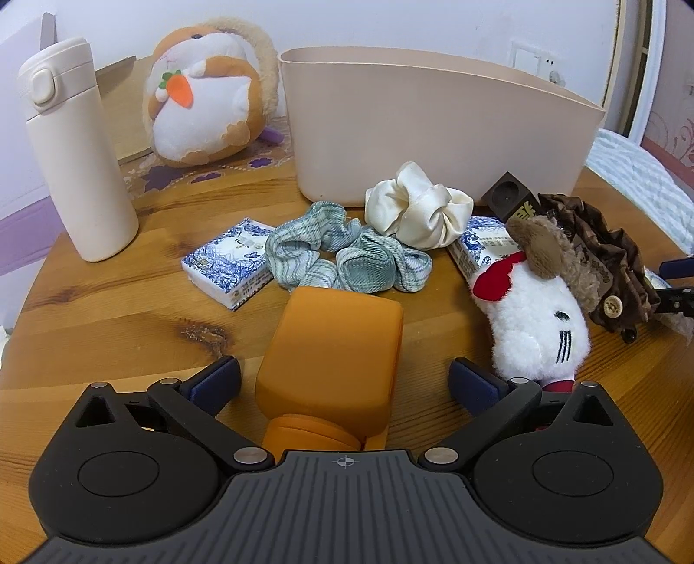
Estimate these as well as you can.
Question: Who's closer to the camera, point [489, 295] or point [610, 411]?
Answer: Point [610, 411].

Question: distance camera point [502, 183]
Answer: 8.8 inches.

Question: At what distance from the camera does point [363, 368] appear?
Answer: 4.6 inches.

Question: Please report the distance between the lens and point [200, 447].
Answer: 2.4 inches.

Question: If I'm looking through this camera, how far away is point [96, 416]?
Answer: 2.8 inches.

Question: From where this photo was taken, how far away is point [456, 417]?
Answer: 5.5 inches.

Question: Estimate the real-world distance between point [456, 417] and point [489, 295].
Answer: 2.4 inches.

